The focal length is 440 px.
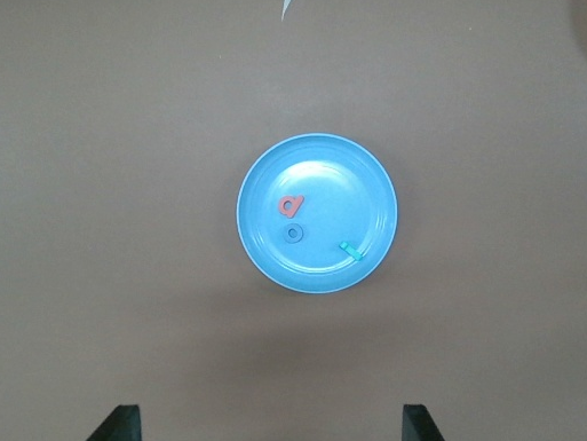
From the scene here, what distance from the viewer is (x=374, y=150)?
0.563 m

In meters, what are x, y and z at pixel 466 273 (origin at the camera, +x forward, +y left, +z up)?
(0.573, -0.226, -0.069)

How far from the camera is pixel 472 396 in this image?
1.919 feet

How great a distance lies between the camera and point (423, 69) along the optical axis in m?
0.554

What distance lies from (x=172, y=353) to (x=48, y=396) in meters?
0.186

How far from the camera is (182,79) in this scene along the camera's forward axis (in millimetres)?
561

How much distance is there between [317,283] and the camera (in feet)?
1.834

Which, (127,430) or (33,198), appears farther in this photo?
(33,198)

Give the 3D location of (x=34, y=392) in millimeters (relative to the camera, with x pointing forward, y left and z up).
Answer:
(598, 356, -236)

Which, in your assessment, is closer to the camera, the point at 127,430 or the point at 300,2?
the point at 127,430

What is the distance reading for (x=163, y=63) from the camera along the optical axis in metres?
0.560

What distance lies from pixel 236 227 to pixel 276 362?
189 millimetres

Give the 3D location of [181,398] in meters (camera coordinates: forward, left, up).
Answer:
(0.594, 0.154, -0.243)

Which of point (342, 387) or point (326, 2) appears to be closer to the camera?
point (326, 2)

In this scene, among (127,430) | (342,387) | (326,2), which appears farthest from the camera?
(342,387)

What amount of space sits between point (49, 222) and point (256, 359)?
324mm

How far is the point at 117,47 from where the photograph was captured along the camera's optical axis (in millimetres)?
559

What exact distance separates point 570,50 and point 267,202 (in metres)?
0.418

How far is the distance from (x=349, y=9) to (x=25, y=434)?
711 millimetres

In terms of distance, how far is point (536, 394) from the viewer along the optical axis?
1.912 ft

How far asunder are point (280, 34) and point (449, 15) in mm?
206

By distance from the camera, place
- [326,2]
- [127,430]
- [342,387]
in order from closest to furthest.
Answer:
[127,430]
[326,2]
[342,387]

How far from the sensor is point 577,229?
56.6 centimetres
